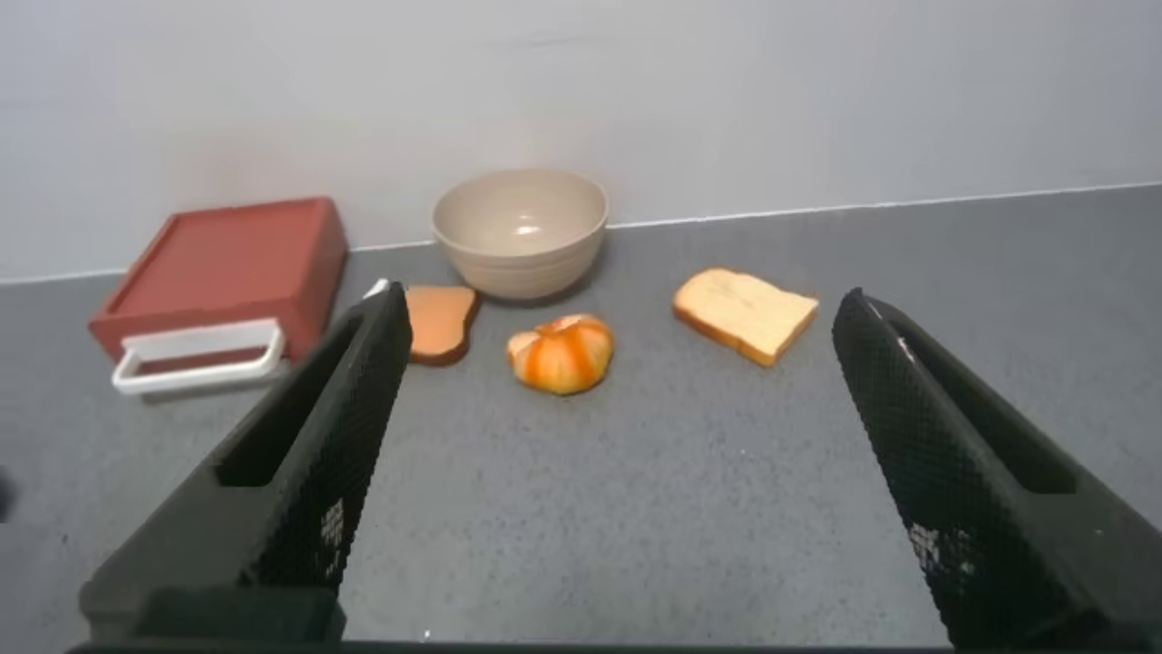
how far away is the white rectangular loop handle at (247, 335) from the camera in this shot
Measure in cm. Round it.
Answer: Somewhere near 59cm.
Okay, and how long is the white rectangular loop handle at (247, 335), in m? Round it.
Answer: Estimated 0.16m.
